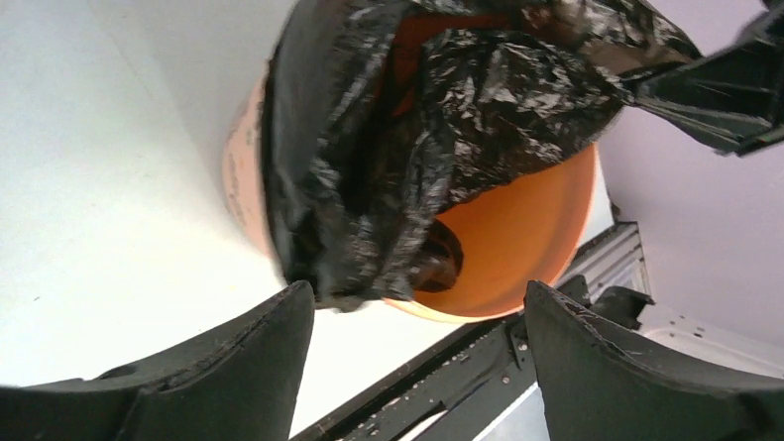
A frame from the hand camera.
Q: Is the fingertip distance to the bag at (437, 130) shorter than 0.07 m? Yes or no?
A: No.
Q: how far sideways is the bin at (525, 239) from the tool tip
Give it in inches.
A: My estimate is 3.3 in to the right.
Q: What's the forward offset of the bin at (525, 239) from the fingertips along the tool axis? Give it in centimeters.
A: Something like 13.3 cm.
